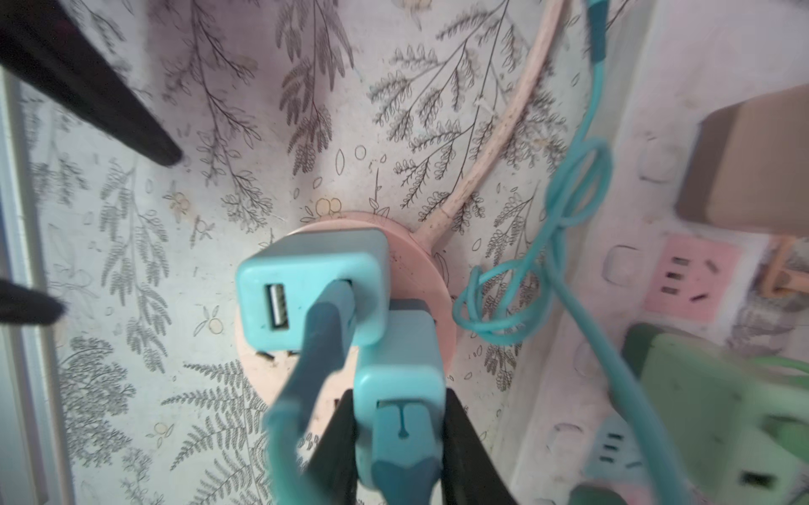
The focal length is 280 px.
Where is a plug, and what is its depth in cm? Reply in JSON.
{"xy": [282, 277], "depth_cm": 7.4}
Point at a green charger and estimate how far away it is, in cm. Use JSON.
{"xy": [731, 409], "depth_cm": 8.8}
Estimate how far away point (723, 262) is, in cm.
12.2
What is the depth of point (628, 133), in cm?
11.2
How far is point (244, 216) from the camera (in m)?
0.15
